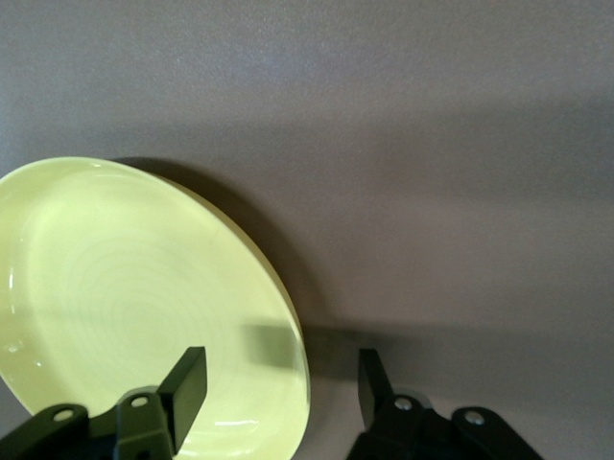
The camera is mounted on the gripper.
Looking at this photo, what's the depth of the spot at pixel (170,139)? Use millimeters.

150

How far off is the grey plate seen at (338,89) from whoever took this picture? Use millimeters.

not found

